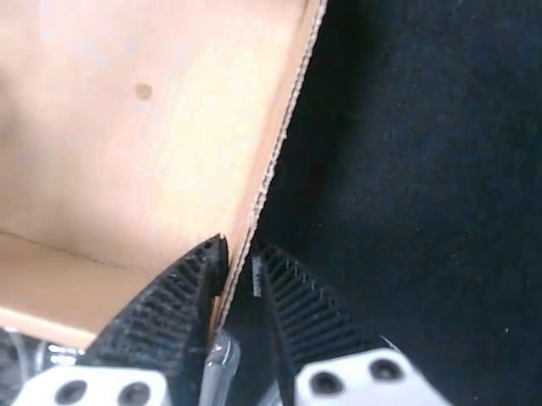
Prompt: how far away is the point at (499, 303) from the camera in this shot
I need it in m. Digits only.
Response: 0.16

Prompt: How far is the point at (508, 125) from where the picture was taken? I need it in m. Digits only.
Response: 0.16

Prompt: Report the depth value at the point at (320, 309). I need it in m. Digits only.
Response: 0.10

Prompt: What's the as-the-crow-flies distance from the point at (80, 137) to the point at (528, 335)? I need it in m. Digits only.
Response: 0.20

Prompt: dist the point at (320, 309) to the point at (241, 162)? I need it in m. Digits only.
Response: 0.07

